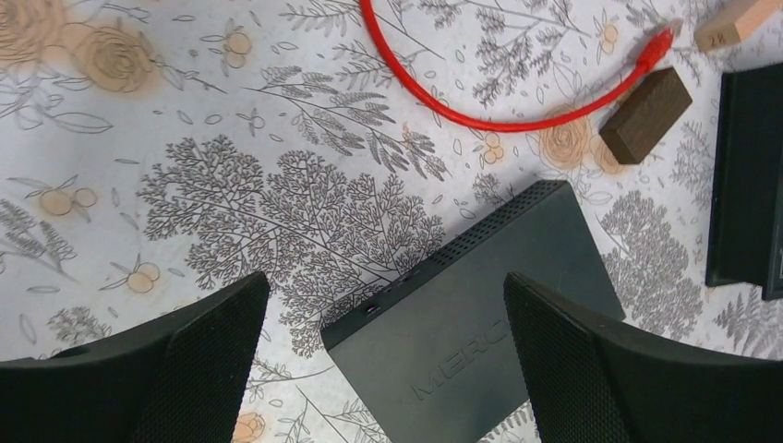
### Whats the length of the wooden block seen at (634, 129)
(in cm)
approximately 6.2 cm

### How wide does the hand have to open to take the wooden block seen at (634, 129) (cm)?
approximately 3.2 cm

